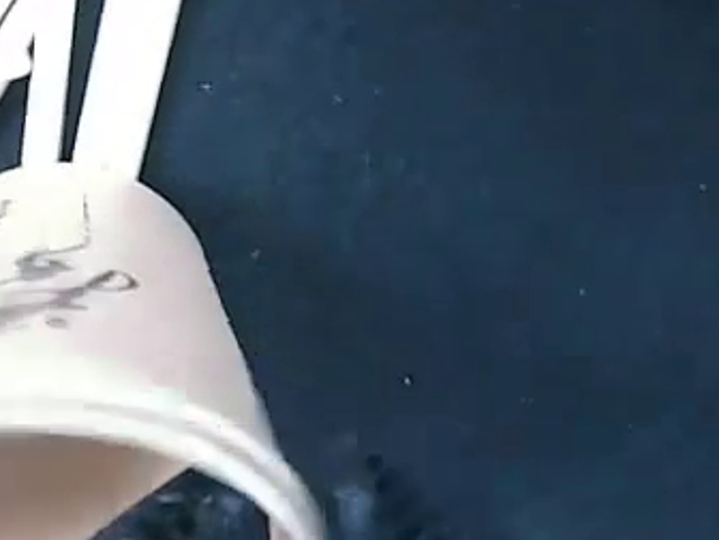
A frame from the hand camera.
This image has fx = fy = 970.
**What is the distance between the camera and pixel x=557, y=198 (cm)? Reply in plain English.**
Estimated at 19.7cm.

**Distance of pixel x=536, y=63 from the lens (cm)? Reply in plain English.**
That's 18.9cm.

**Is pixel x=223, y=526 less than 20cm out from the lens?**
Yes

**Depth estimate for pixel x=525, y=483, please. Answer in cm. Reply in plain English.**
I'd estimate 21.5cm.

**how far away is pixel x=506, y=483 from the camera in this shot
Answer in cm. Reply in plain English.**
21.4cm or so.

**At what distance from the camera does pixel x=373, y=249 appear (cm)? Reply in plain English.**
Pixel x=373, y=249 sits about 19.6cm away.

